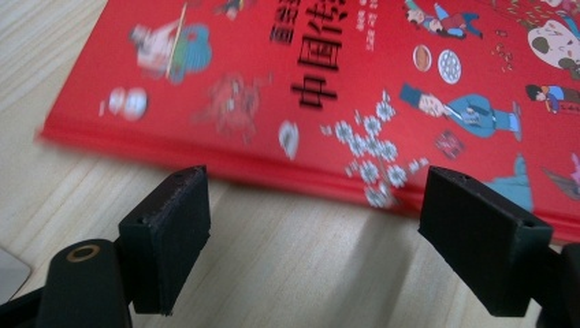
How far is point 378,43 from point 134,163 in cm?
10.3

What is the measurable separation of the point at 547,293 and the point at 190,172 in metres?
0.086

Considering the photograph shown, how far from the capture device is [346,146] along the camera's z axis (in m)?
0.098

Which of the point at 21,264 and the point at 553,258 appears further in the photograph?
the point at 21,264

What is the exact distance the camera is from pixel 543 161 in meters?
0.105

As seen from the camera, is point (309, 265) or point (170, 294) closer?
point (170, 294)

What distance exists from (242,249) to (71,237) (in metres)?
0.059

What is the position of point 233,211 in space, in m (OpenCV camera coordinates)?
(-0.021, 0.017, 0.109)

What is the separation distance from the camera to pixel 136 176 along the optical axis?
4.29 inches

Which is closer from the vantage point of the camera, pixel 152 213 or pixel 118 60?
pixel 152 213

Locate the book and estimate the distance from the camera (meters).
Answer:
[328, 88], 0.104 meters

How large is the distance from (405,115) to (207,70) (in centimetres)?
7.1

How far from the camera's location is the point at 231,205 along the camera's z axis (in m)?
0.110

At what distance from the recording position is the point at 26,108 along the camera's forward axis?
0.377ft

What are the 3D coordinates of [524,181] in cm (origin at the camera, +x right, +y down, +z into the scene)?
(8.1, 0.6, 10.2)

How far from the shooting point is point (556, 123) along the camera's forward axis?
11.3 centimetres

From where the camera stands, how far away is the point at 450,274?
0.108 metres

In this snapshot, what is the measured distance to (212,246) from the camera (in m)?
0.104
